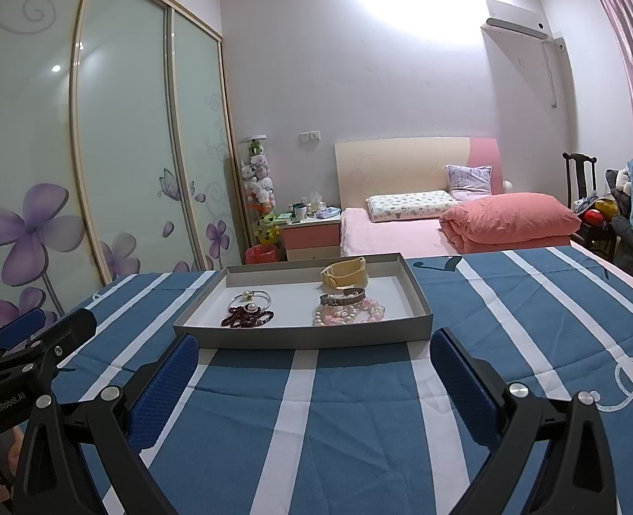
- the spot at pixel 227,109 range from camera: 7.0 ft
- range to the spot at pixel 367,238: 5.3 ft
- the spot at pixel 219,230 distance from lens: 6.6 ft
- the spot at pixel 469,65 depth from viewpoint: 5.9 ft
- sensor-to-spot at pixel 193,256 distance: 5.5 ft
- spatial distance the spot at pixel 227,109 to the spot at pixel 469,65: 7.4 ft
